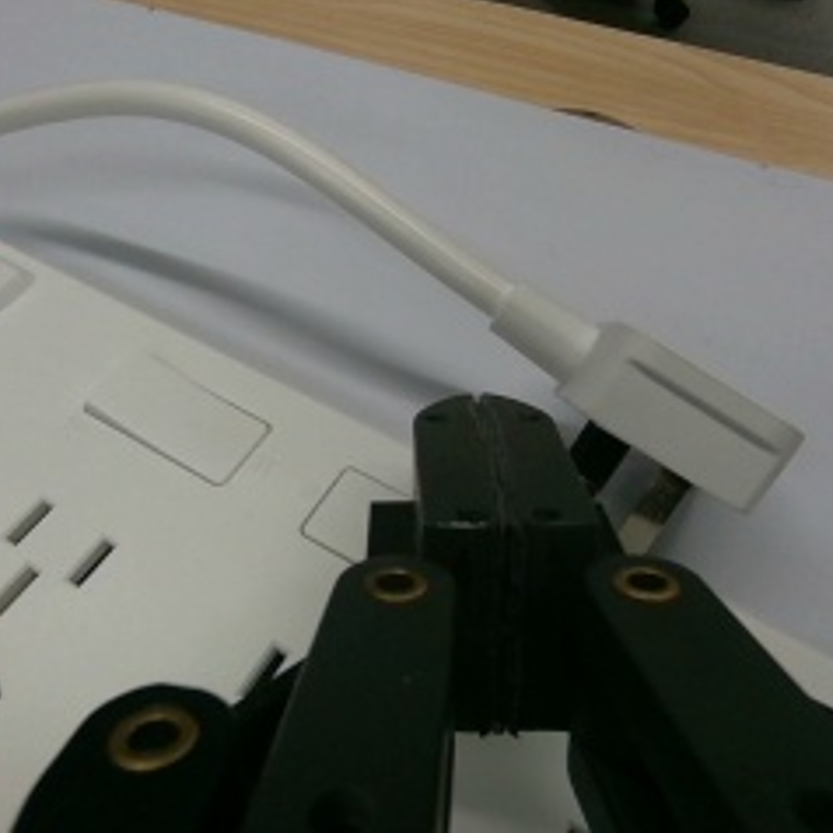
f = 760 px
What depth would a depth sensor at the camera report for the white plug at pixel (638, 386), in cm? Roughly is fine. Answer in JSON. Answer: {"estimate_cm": 12}
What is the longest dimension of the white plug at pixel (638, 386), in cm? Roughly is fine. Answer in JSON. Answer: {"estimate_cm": 5}
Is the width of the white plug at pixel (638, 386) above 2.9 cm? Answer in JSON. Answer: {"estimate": false}
